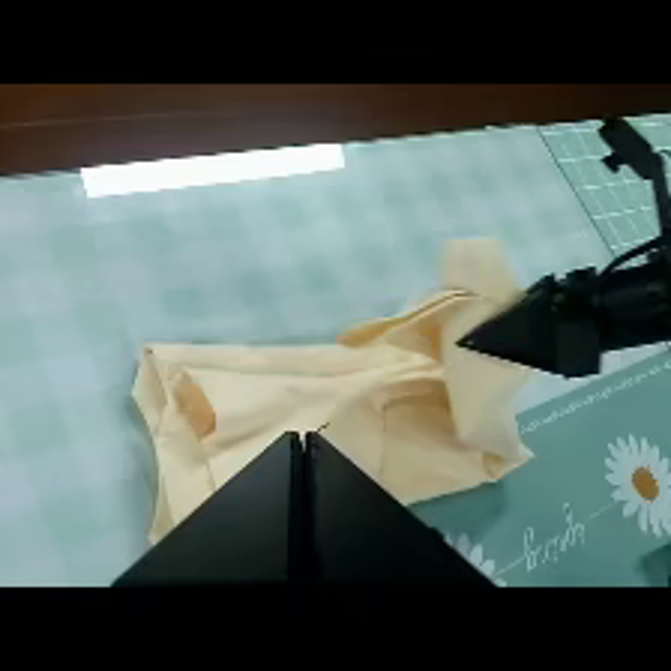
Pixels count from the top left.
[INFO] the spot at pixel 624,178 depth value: 106.4 cm
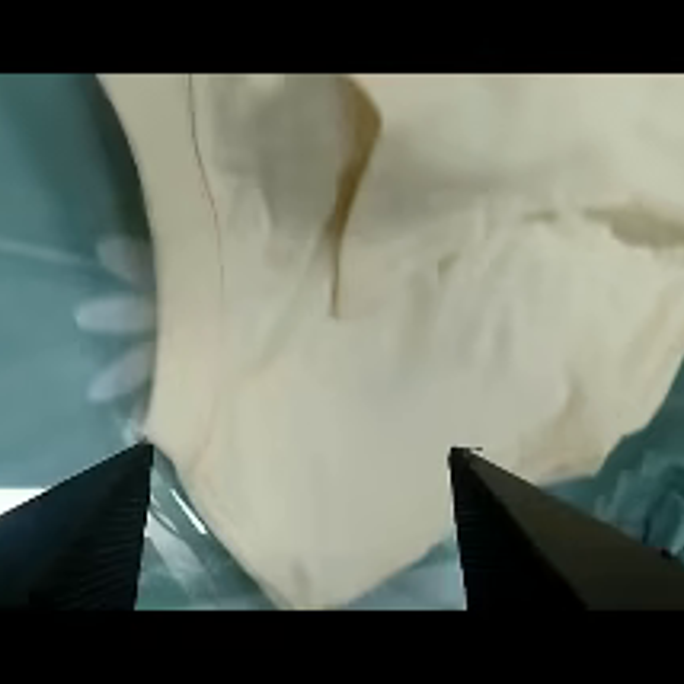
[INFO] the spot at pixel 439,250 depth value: 32.8 cm
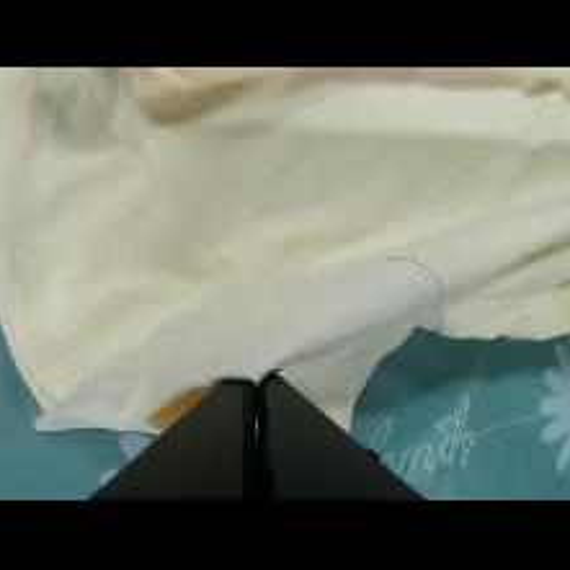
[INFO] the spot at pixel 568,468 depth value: 45.5 cm
